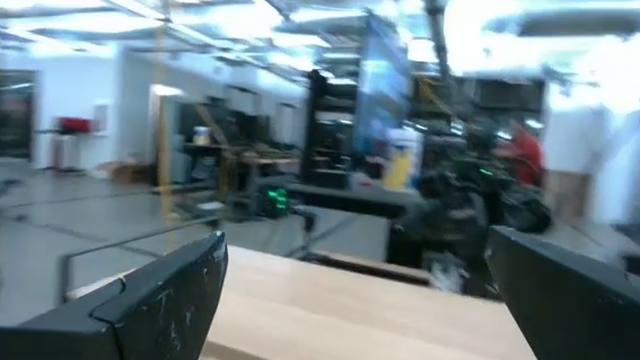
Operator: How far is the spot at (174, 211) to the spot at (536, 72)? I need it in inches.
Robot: Approximately 184.2 inches.
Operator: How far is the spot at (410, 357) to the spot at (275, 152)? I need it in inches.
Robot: Approximately 200.4 inches.
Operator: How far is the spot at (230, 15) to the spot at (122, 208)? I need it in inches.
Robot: Approximately 114.0 inches.
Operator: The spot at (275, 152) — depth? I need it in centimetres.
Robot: Approximately 526.4 centimetres.
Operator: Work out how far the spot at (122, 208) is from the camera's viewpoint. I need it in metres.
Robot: Approximately 4.722 metres.
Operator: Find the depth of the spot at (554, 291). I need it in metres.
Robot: Approximately 0.079 metres.
